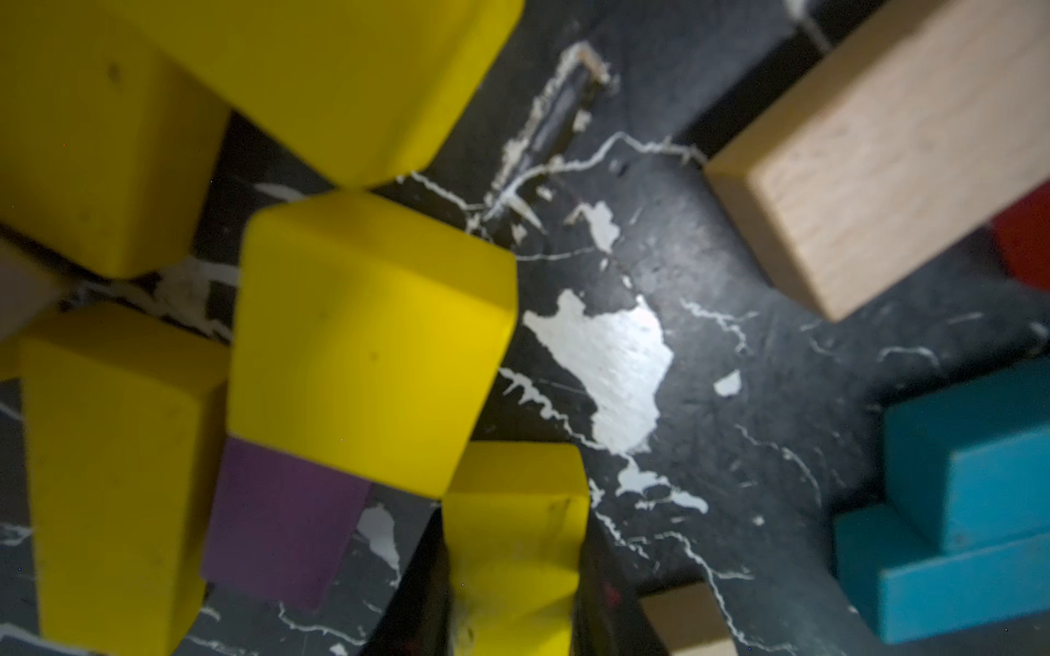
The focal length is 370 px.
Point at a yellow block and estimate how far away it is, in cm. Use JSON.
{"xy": [513, 545], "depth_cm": 7.5}
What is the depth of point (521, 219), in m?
0.067
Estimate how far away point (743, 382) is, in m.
0.080
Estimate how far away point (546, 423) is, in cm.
8.3
